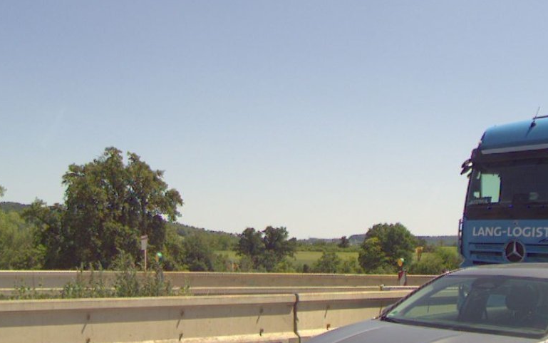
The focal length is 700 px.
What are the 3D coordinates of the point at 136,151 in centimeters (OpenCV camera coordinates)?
(-1241, -171, 6236)

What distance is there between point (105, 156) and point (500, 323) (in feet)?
184

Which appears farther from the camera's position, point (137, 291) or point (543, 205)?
point (543, 205)

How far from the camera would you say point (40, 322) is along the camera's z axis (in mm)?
8586

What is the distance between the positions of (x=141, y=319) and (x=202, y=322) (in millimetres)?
1061

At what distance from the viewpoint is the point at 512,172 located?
13595 mm

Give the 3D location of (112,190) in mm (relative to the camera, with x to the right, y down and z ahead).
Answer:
(-13384, 1500, 56801)

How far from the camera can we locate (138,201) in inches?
2309

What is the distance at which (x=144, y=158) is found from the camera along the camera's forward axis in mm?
59785

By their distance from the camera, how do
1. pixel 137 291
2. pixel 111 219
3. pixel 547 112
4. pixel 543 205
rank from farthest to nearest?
1. pixel 111 219
2. pixel 547 112
3. pixel 543 205
4. pixel 137 291

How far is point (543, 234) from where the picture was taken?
11.4 m

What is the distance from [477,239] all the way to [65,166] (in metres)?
55.0

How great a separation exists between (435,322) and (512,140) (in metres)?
7.73

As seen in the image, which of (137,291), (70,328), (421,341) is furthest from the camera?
(137,291)

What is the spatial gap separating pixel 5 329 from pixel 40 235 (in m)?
54.1

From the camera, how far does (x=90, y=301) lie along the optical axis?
902cm

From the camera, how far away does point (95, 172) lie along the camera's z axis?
186 ft

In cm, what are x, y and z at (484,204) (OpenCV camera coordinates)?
(350, 56, 1237)

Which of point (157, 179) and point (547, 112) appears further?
point (157, 179)

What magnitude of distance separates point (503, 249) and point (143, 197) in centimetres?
5052

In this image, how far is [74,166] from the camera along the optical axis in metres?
62.8

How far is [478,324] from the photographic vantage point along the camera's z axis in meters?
5.02
